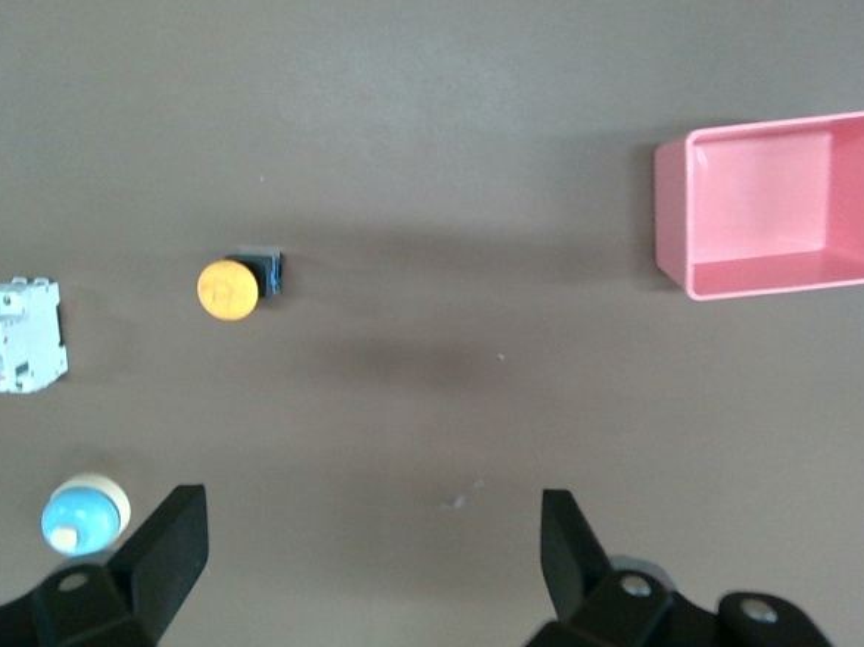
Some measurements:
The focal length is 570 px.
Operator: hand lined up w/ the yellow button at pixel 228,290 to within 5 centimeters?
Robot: no
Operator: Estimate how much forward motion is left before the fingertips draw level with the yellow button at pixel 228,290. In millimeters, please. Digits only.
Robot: 208
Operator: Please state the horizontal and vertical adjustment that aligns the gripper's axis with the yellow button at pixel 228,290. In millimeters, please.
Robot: left: 108 and up: 40
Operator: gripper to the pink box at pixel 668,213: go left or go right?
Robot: right
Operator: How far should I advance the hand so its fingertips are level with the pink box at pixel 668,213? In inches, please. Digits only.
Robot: 9.7
